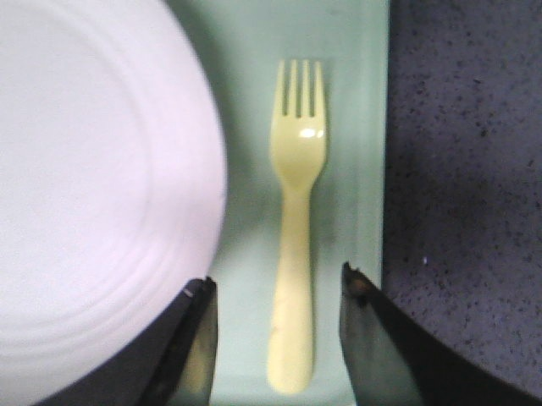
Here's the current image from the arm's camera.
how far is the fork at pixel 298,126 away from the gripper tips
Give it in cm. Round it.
10 cm

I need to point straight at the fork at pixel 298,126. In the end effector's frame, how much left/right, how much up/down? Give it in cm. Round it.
1 cm right and 3 cm up

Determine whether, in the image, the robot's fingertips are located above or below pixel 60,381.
above

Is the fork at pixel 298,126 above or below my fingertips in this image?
above

